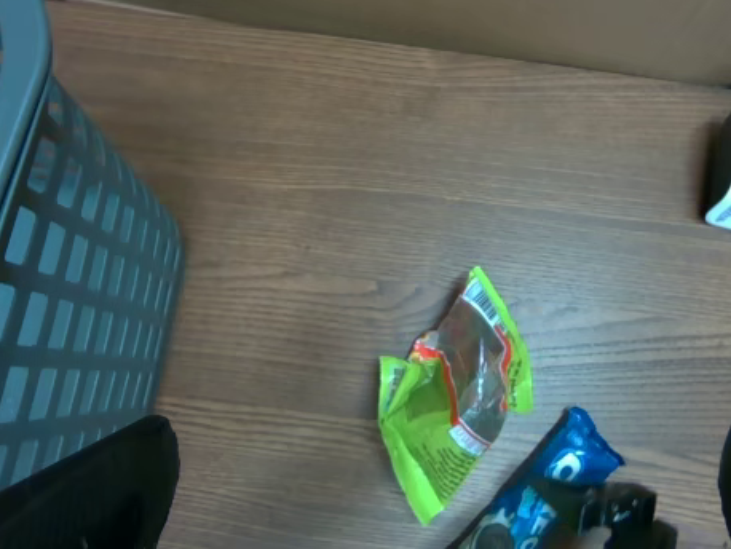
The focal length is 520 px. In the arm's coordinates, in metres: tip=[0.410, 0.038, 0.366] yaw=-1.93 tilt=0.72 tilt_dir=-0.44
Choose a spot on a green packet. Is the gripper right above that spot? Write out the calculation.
Green packet: at (452, 388)
Where the gripper would land: (410, 413)
Gap right in the image ≈ 0.031 m
Gap up in the image ≈ 0.019 m
Image right, in the arm's axes = (cos(yaw), sin(yaw)) = (cos(-1.93), sin(-1.93)) = (-0.352, -0.936)
Image up, in the arm's axes = (-sin(yaw), cos(yaw)) = (0.936, -0.352)
Move = gap right * image right + gap up * image up = 0.031 * (-0.352, -0.936) + 0.019 * (0.936, -0.352) = (0.007, -0.036) m
Target = tip + move = (0.410, 0.038) + (0.007, -0.036) = (0.417, 0.002) m
Length of the move = sqrt(0.007^2 + (-0.036)^2) = 0.037 m
Lined up (within 0.02 m)? 0.037 >= 0.02, so no
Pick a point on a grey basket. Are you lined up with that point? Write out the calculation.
Grey basket: at (55, 243)
Where the gripper would land: (410, 413)
Gap right in the image ≈ -0.195 m
Gap up in the image ≈ 0.087 m
Image right, in the arm's axes = (cos(yaw), sin(yaw)) = (cos(-1.93), sin(-1.93)) = (-0.352, -0.936)
Image up, in the arm's axes = (-sin(yaw), cos(yaw)) = (0.936, -0.352)
Move = gap right * image right + gap up * image up = -0.195 * (-0.352, -0.936) + 0.087 * (0.936, -0.352) = (0.150, 0.152) m
Target = tip + move = (0.410, 0.038) + (0.150, 0.152) = (0.560, 0.190) m
Length of the move = sqrt(0.150^2 + 0.152^2) = 0.214 m
Lined up (within 0.02 m)? 0.214 >= 0.02, so no
